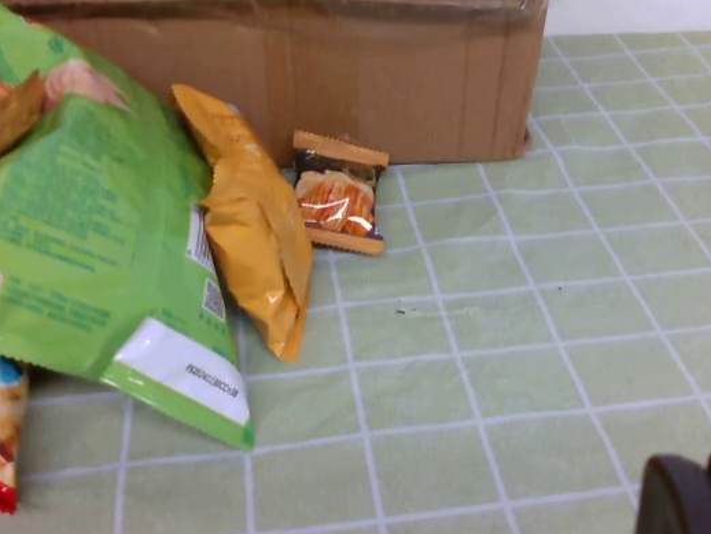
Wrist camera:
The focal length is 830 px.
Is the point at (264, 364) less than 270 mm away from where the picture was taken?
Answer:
no
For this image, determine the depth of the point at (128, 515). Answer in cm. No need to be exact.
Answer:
around 31 cm
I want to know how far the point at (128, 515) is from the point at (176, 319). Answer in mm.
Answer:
around 74 mm
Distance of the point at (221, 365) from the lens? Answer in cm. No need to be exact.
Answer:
around 32 cm
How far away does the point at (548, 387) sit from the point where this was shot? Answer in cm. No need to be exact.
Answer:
around 35 cm
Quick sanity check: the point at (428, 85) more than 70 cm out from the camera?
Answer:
no
